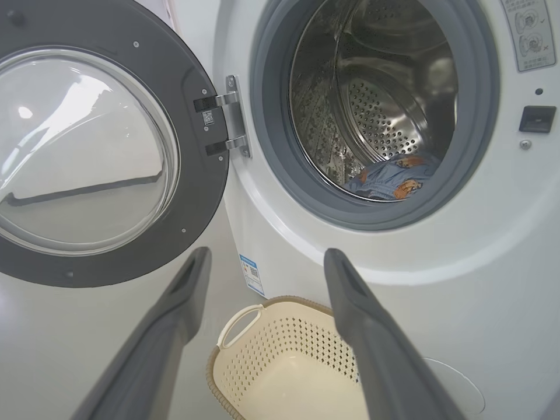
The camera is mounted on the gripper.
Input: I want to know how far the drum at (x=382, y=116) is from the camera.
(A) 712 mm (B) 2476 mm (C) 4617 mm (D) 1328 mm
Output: A
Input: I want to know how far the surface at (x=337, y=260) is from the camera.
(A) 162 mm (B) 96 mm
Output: B
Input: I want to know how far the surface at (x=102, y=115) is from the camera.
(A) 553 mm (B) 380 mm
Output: B
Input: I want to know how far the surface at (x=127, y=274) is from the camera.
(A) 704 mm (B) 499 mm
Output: B
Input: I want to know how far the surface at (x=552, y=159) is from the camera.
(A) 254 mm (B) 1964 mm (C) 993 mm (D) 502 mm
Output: A
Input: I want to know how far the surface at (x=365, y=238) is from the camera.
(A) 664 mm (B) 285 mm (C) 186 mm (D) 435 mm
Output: D
